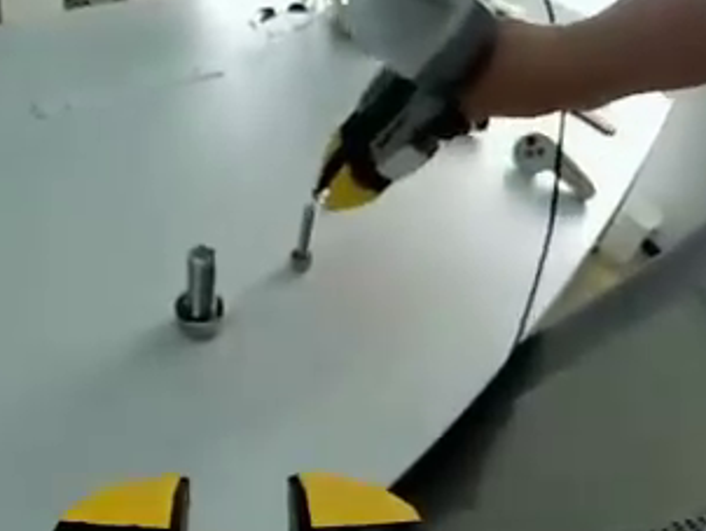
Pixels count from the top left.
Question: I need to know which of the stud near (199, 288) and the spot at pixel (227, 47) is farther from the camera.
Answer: the spot at pixel (227, 47)

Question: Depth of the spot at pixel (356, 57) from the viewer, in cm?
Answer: 89.8 cm

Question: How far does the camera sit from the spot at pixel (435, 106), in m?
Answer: 0.288 m

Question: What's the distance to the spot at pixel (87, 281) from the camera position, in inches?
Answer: 13.6 in

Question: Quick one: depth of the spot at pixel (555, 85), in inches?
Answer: 10.3 in

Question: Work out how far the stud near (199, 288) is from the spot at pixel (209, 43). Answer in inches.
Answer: 27.2 in

